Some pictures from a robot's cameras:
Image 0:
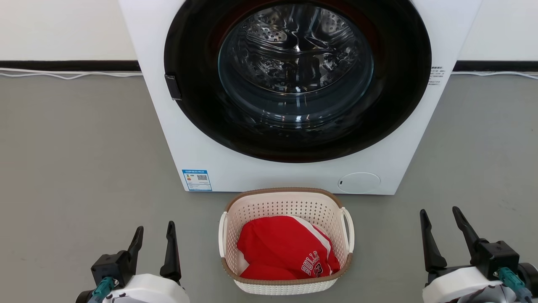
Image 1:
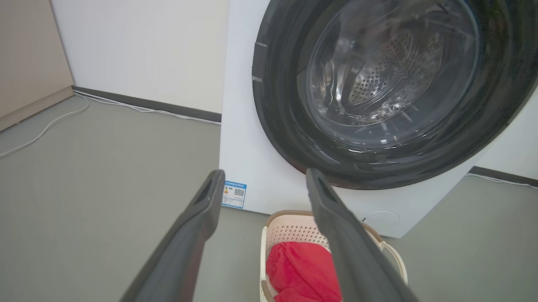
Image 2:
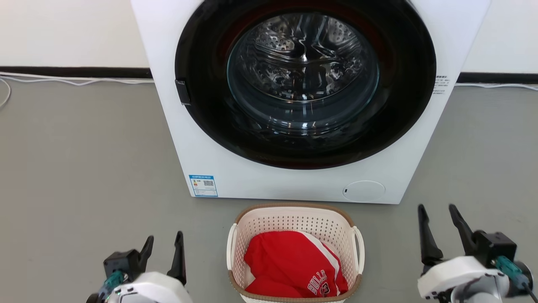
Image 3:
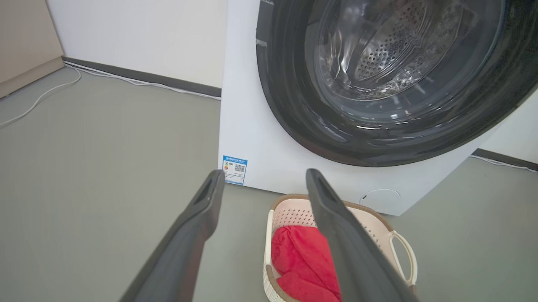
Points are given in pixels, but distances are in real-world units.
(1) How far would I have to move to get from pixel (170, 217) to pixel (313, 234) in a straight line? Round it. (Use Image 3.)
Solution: The distance separating pixel (170, 217) and pixel (313, 234) is roughly 33 cm.
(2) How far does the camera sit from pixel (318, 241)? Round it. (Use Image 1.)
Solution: Measured from the camera, pixel (318, 241) is 49 cm away.
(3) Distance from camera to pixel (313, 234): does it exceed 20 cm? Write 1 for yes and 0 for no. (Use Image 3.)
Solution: 1
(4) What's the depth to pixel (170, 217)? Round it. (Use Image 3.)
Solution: The picture puts pixel (170, 217) at a depth of 48 cm.
